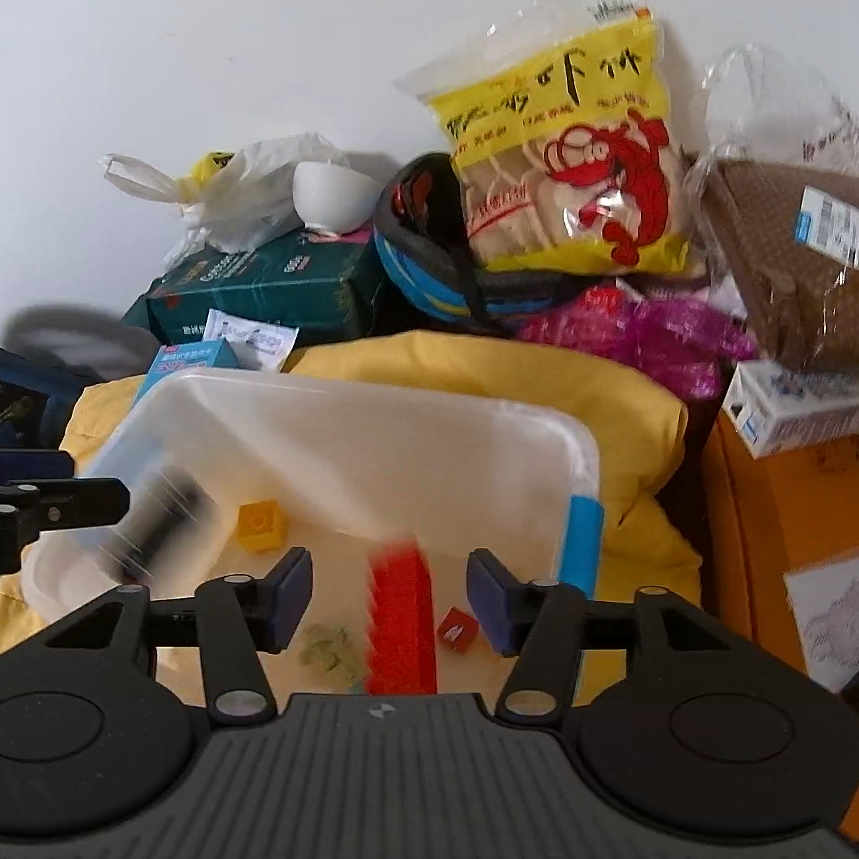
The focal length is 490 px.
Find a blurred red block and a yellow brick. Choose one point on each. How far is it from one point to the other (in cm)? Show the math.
Blurred red block: at (402, 615), depth ≈ 12.6 cm
Yellow brick: at (261, 524), depth ≈ 37.2 cm
Gap in the image plane ≈ 10.5 cm
Depth gap = 37.2 − 12.6 = 24.6 cm
Distance = √(gap in the image plane² + depth gap²) = √(10.5² + 24.6²) = 26.7 cm
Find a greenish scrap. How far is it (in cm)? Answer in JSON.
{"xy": [330, 651], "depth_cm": 30.6}
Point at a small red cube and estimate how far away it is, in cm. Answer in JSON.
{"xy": [456, 632], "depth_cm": 29.9}
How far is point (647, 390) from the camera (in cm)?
30.1
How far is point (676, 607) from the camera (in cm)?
7.7
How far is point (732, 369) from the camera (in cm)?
31.9
